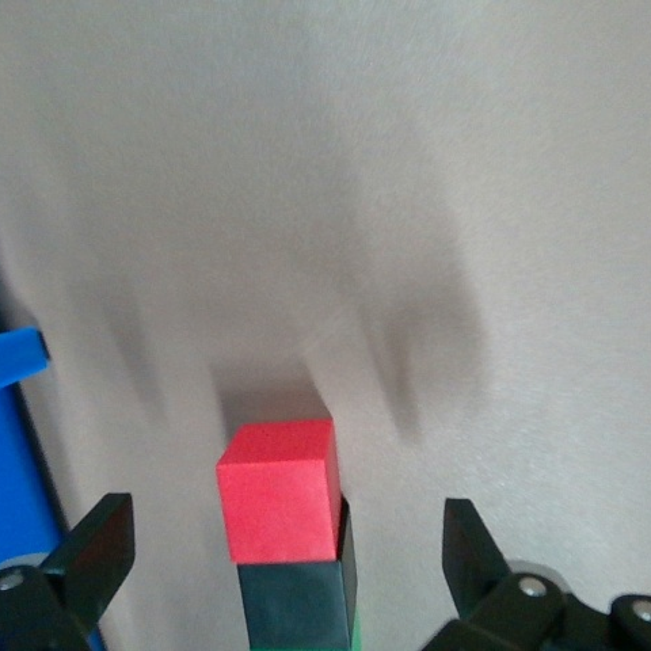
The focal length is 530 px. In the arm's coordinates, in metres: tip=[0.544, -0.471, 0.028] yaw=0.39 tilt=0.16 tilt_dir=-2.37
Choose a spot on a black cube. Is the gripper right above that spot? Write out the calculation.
Black cube: at (292, 602)
Spot straight below the gripper: (289, 530)
Offset right in the image ~ 0.001 m
Offset up in the image ~ -0.021 m
Image right, in the arm's axes = (cos(yaw), sin(yaw)) = (cos(0.39), sin(0.39)) = (0.925, 0.380)
Image up, in the arm's axes = (-sin(yaw), cos(yaw)) = (-0.380, 0.925)
Move = offset right * image right + offset up * image up = 0.001 * (0.925, 0.380) + (-0.021) * (-0.380, 0.925) = (0.009, -0.019) m
Goal = tip + move = (0.544, -0.471) + (0.009, -0.019) = (0.553, -0.490) m
Length of the move = sqrt(0.009**2 + (-0.019)**2) = 0.021 m
Lined up (within 0.02 m)? 0.021 >= 0.02, so no
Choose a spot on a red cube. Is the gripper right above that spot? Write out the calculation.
Red cube: at (278, 488)
Spot straight below the gripper: (289, 530)
Offset right in the image ~ -0.002 m
Offset up in the image ~ 0.016 m
Image right, in the arm's axes = (cos(yaw), sin(yaw)) = (cos(0.39), sin(0.39)) = (0.925, 0.380)
Image up, in the arm's axes = (-sin(yaw), cos(yaw)) = (-0.380, 0.925)
Move = offset right * image right + offset up * image up = -0.002 * (0.925, 0.380) + 0.016 * (-0.380, 0.925) = (-0.008, 0.014) m
Goal = tip + move = (0.544, -0.471) + (-0.008, 0.014) = (0.536, -0.457) m
Length of the move = sqrt((-0.008)**2 + 0.014**2) = 0.016 m
Lined up (within 0.02 m)? 0.016 < 0.02, so yes
